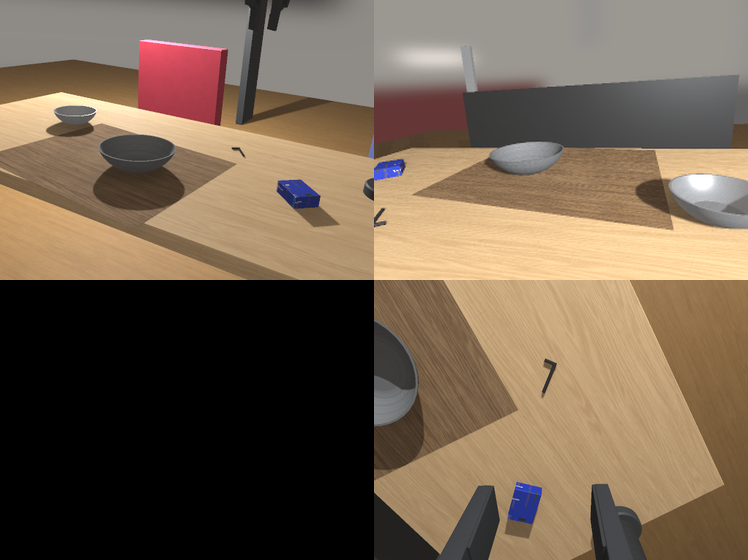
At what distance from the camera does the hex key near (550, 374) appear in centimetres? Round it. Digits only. 37
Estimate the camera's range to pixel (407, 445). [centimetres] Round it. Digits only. 41
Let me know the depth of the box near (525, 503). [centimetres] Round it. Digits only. 43
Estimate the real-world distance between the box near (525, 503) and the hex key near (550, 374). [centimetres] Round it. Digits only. 23
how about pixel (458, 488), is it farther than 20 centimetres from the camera Yes
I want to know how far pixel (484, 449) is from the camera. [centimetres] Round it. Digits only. 42
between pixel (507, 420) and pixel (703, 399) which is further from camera pixel (703, 399)
